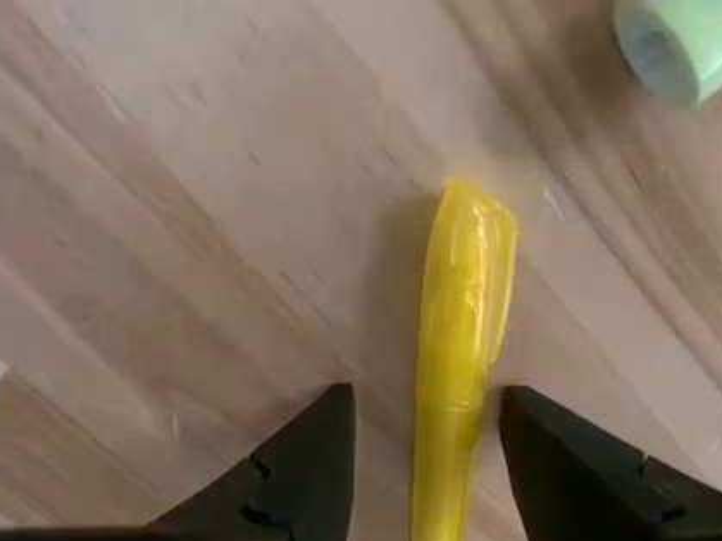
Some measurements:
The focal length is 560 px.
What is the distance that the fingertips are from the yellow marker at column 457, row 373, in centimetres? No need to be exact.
2 cm
